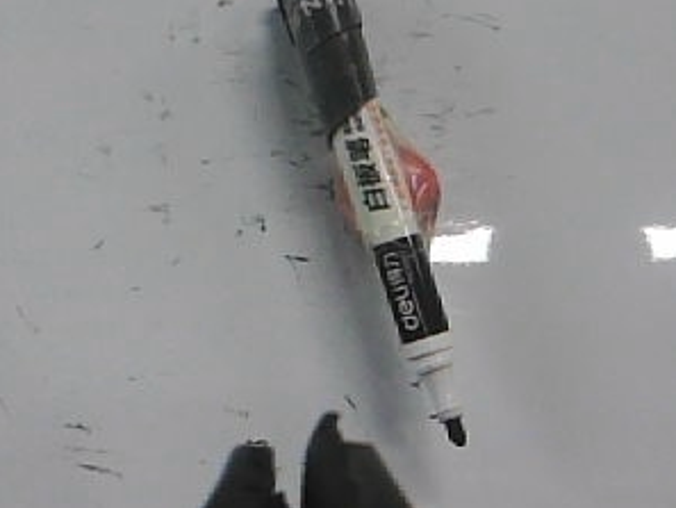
From where this photo was taken, how far away is the black-and-white marker seen at (374, 208)? It's about 11.9 inches away.
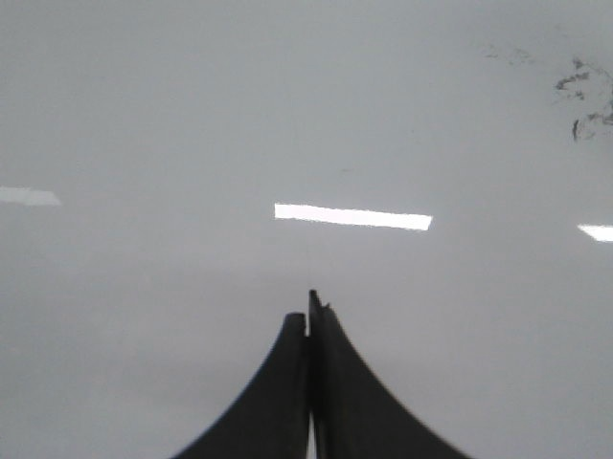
From where this photo was taken, how far away is the bare whiteboard seen at (144, 114)? It's about 13.0 inches away.
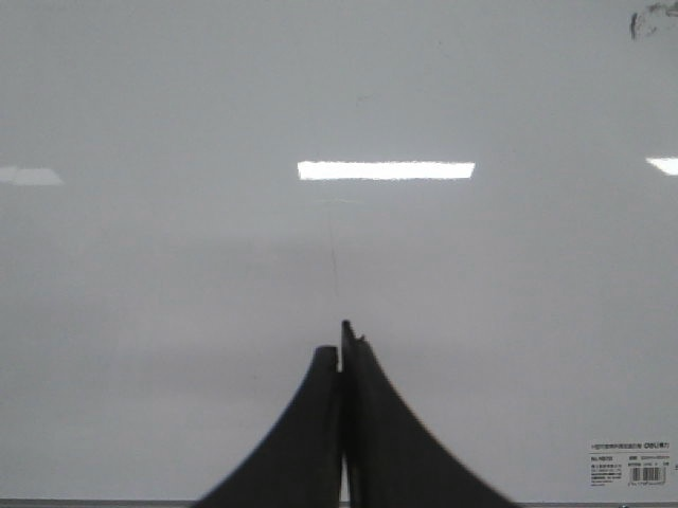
From where this photo was taken, how far away is the surface at (666, 347)? It's about 11.9 inches away.
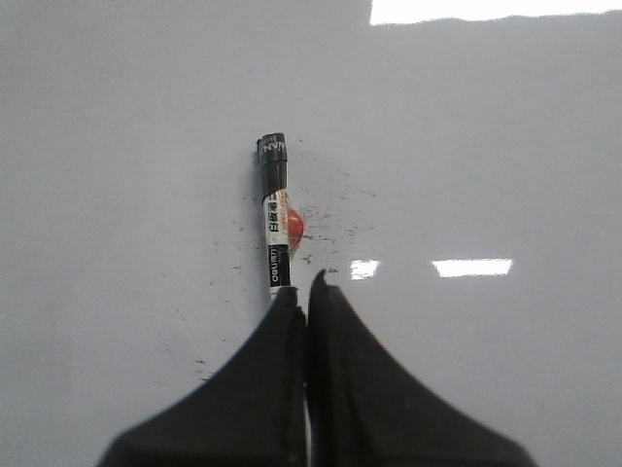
From where this photo was taken, how far away is the surface at (520, 161)? It's about 14.1 inches away.
